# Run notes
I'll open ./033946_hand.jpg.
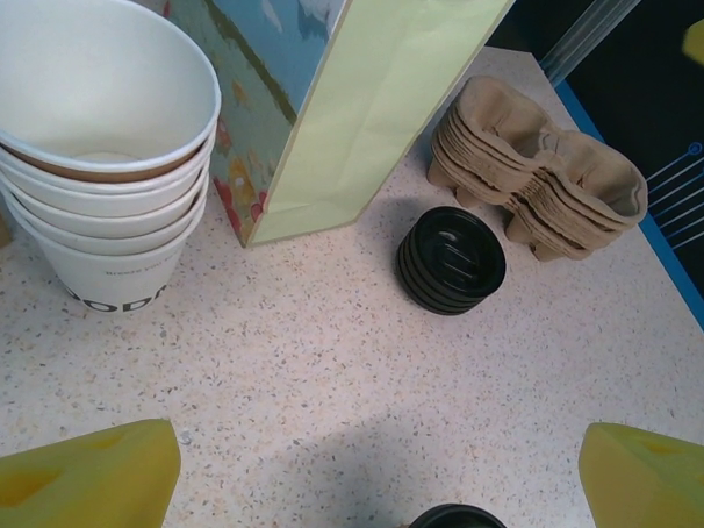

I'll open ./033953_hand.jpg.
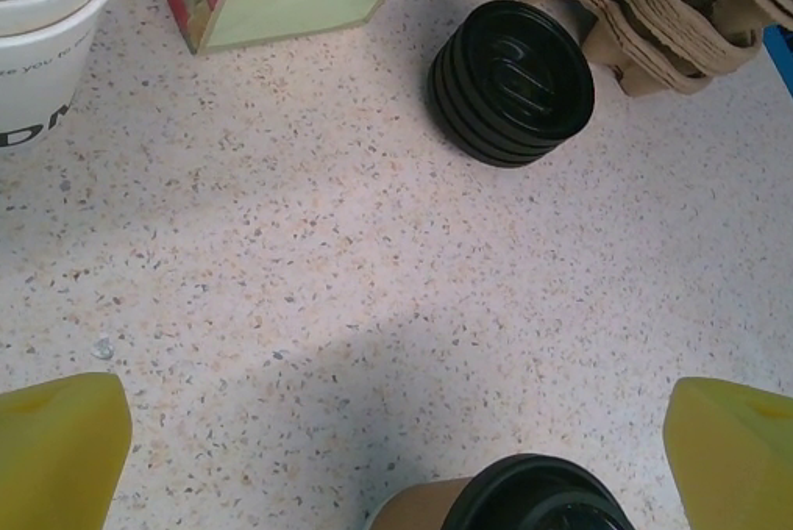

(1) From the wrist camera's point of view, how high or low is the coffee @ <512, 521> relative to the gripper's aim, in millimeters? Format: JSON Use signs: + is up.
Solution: {"up_mm": -106}
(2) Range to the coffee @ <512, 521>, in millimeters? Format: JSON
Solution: {"answer_mm": 188}
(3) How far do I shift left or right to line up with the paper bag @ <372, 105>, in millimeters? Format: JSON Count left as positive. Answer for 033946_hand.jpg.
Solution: {"left_mm": 5}
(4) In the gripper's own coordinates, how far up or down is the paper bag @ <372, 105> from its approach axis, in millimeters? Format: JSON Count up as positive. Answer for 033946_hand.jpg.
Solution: {"up_mm": 42}
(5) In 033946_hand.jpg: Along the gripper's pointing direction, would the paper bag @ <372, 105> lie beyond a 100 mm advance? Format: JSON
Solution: {"answer": true}
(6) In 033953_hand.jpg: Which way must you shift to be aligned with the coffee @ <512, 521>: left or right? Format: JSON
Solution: {"answer": "right"}
